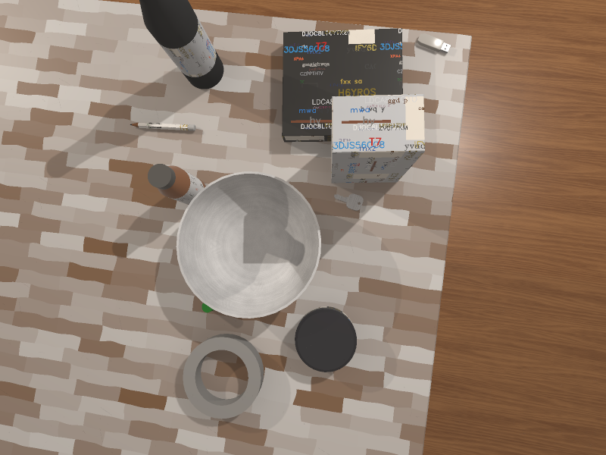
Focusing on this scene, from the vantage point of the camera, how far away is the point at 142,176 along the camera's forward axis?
1.916 feet

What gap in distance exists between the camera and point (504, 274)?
1343mm

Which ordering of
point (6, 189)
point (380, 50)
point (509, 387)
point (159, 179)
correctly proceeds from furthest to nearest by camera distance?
point (509, 387)
point (6, 189)
point (380, 50)
point (159, 179)

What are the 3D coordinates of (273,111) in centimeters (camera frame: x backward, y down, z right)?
(-57.7, -17.8, -4.6)

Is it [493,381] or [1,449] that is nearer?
[1,449]

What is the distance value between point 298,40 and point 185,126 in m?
0.21

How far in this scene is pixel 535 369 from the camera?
131.1 cm

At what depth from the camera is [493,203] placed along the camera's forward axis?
136.5cm

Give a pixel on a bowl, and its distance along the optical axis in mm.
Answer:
(248, 244), 560 mm

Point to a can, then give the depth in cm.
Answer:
(326, 339), 51.1 cm

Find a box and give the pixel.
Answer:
(376, 136)

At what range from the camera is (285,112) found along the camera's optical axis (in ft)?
1.79

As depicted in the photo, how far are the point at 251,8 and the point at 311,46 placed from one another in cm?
113.5

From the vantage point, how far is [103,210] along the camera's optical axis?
584 millimetres

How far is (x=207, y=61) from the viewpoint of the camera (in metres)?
0.53

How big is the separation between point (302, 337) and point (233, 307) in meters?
0.10

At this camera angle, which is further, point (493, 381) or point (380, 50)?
point (493, 381)

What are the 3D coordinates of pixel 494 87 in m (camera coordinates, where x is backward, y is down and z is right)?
(-1.397, -0.519, 0.710)

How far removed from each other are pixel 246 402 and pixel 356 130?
1.281 ft

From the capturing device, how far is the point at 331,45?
0.55 meters
